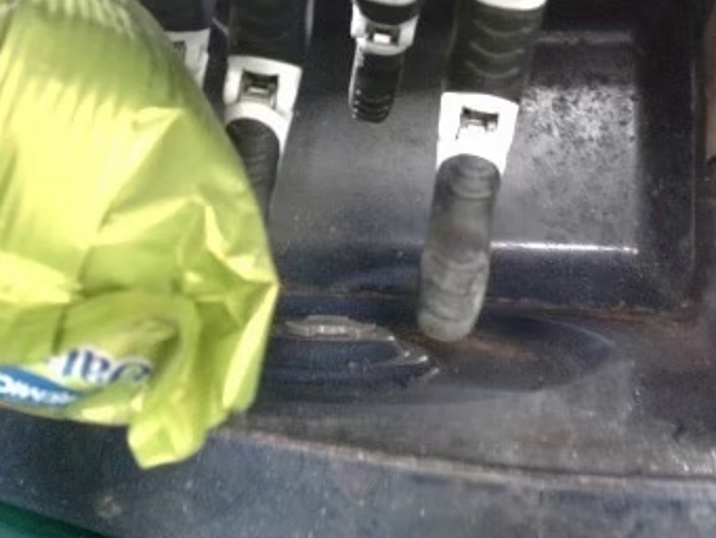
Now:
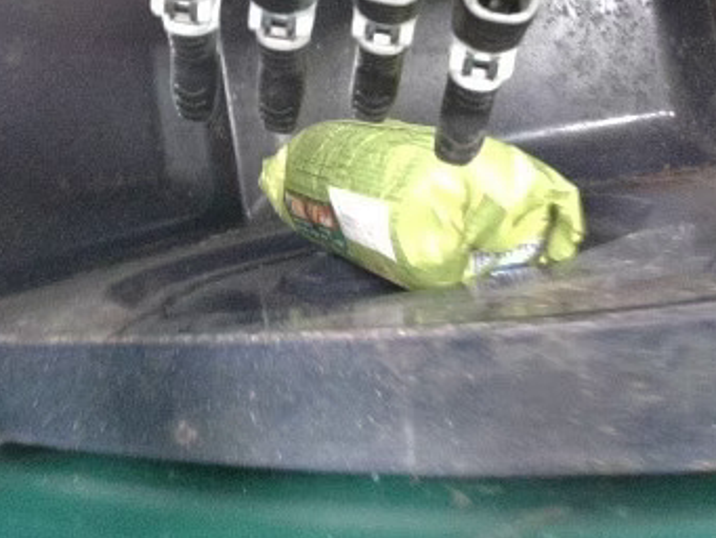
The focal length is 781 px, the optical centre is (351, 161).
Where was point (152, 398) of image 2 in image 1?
[80, 465]
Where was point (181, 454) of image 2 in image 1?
[100, 527]
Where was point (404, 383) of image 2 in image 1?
[352, 506]
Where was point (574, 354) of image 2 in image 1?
[534, 510]
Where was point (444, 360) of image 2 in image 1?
[398, 491]
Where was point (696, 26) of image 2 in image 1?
[675, 170]
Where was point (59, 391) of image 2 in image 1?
out of view
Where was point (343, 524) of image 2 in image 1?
out of view
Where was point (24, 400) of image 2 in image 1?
out of view
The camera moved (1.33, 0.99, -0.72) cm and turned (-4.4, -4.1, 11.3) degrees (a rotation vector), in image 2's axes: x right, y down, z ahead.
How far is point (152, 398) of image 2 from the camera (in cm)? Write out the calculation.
Match in image 1: (80, 465)
Lens distortion: too large to triangulate
Depth by eye ≈ 20.3 cm
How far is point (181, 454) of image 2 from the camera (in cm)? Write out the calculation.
Match in image 1: (100, 527)
Lens distortion: too large to triangulate
Depth by eye ≈ 20.2 cm
